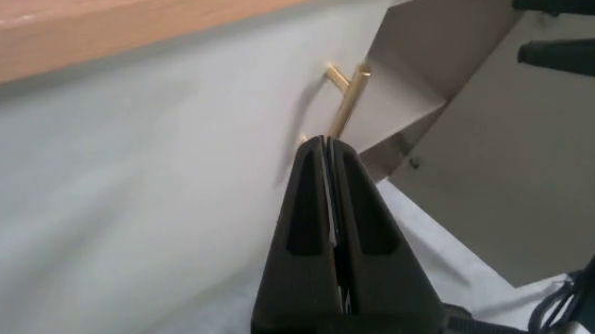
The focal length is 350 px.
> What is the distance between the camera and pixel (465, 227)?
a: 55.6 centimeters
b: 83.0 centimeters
b
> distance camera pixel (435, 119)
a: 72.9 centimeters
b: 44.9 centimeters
a
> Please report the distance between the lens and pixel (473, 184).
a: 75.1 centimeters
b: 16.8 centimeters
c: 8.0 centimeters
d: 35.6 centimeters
a
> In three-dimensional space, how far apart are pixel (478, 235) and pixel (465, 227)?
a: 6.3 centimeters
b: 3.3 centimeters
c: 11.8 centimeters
b
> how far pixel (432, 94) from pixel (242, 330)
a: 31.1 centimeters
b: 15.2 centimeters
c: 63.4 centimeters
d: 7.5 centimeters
c
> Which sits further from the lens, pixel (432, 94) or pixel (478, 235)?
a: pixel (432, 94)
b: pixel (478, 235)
b
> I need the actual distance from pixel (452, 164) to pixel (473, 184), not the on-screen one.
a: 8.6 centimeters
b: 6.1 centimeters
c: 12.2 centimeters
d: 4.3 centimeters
b
